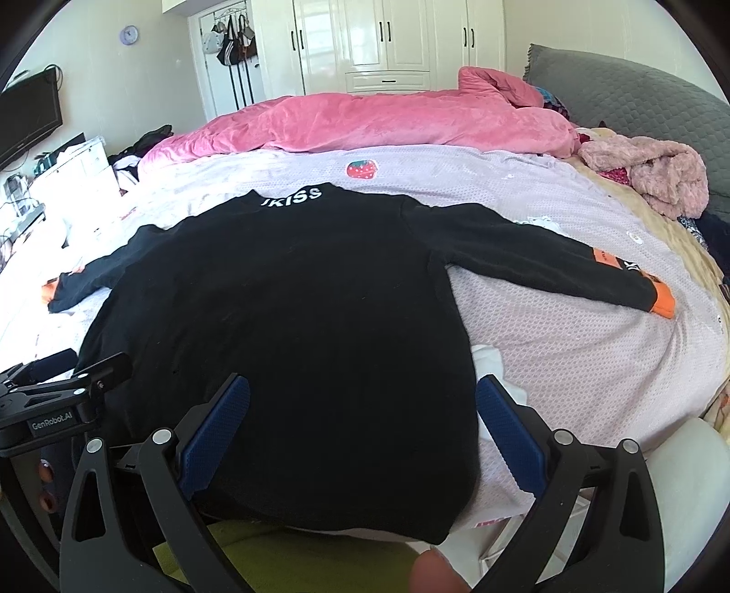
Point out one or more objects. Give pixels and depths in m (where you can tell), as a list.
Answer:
- grey headboard (639, 105)
- yellow-green cushion (283, 552)
- pink quilt (388, 123): 0.517 m
- fuzzy pink garment (653, 174)

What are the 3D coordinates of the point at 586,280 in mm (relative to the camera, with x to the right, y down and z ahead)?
(247, -22, 237)

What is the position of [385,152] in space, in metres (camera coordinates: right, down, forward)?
(0.048, -0.312, 0.530)

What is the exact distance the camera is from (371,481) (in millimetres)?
142

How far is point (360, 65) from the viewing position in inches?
76.27

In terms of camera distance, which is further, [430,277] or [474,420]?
[430,277]

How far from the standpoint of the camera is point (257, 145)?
2.189ft

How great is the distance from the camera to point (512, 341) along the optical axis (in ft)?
0.65

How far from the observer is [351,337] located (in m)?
0.22

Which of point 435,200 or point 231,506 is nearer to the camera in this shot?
point 231,506

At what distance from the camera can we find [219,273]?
289mm

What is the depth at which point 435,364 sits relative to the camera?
194mm

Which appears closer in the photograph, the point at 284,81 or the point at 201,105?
the point at 284,81

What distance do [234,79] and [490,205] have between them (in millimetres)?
3618

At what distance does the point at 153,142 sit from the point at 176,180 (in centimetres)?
178.9

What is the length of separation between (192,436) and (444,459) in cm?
14.2

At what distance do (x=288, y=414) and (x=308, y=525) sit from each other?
78 mm

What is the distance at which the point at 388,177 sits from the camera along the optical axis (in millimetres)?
449
